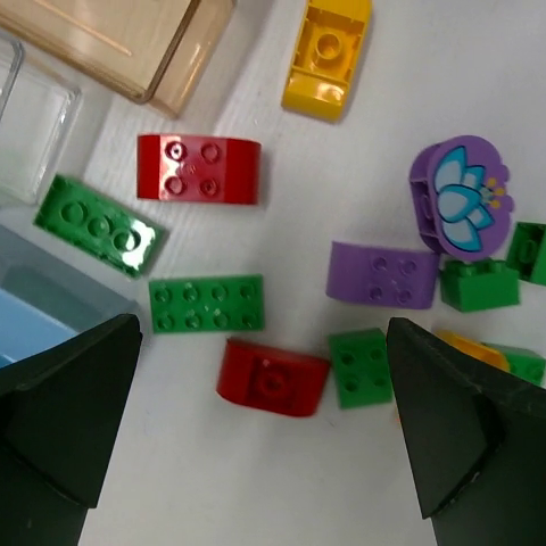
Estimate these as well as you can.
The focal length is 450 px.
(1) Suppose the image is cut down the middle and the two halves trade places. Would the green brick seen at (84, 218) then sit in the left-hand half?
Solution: No.
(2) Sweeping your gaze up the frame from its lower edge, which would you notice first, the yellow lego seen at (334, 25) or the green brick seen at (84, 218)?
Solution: The green brick.
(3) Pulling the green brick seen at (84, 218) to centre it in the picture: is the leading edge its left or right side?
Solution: Right.
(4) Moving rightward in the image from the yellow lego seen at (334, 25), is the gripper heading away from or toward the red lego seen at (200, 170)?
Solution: Away from.
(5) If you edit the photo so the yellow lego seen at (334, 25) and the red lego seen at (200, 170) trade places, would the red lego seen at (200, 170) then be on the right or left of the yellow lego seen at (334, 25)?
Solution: Right.
